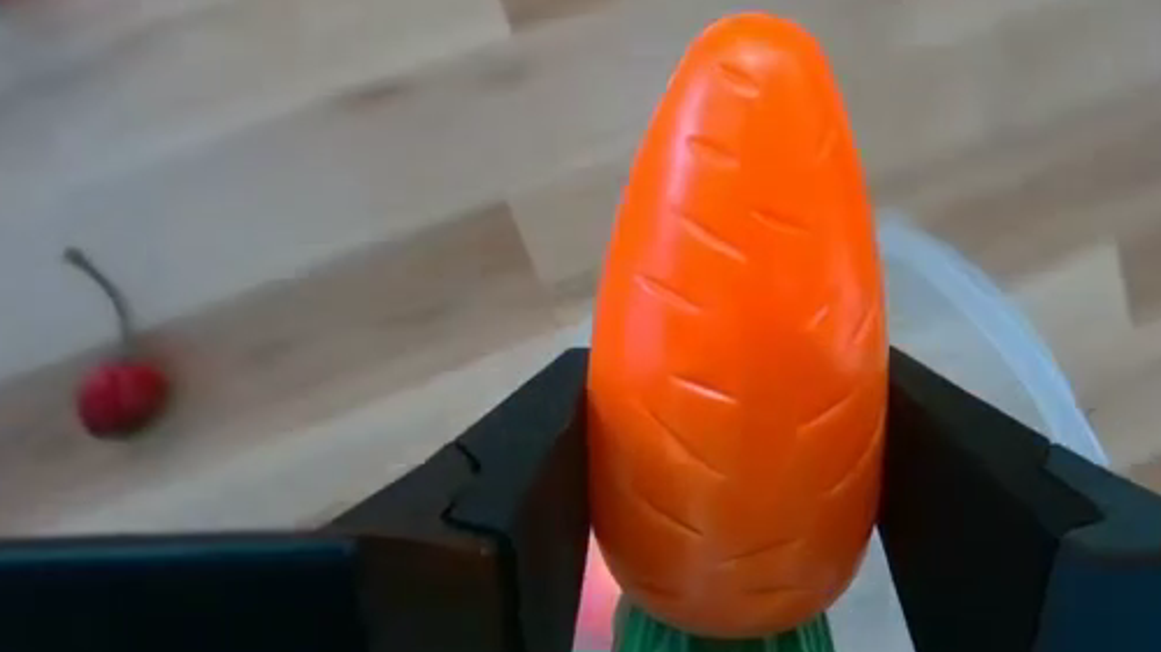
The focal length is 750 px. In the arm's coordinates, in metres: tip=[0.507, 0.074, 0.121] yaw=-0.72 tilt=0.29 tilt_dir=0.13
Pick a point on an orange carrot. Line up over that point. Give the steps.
Orange carrot: at (737, 416)
Spot straight below the gripper: (742, 388)
Gap right in the picture ≈ -0.008 m
Gap up in the picture ≈ 0.006 m (measured parallel to the ground, though from here the point appears below the landing spot)
Picture right, in the arm's axes = (cos(yaw), sin(yaw)) = (cos(-0.72), sin(-0.72)) = (0.752, -0.659)
Picture up, in the arm's axes = (-sin(yaw), cos(yaw)) = (0.659, 0.752)
Move = gap right × picture right + gap up × picture up = -0.008 × (0.752, -0.659) + 0.006 × (0.659, 0.752) = (-0.002, 0.010) m
Target = tip + move = (0.507, 0.074) + (-0.002, 0.010) = (0.505, 0.084) m
Length of the move = √((-0.002)² + 0.010²) = 0.010 m
Lined up already (within 0.02 m)? 0.010 < 0.02, so yes
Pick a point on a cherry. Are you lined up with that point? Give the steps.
Cherry: at (121, 390)
Spot straight below the gripper: (742, 388)
Gap right in the picture ≈ -0.141 m
Gap up in the picture ≈ -0.029 m
Picture right, in the arm's axes = (cos(yaw), sin(yaw)) = (cos(-0.72), sin(-0.72)) = (0.752, -0.659)
Picture up, in the arm's axes = (-sin(yaw), cos(yaw)) = (0.659, 0.752)
Move = gap right × picture right + gap up × picture up = -0.141 × (0.752, -0.659) + (-0.029) × (0.659, 0.752) = (-0.125, 0.071) m
Target = tip + move = (0.507, 0.074) + (-0.125, 0.071) = (0.382, 0.145) m
Length of the move = √((-0.125)² + 0.071²) = 0.144 m
Lined up (within 0.02 m)? 0.144 ≥ 0.02, so no
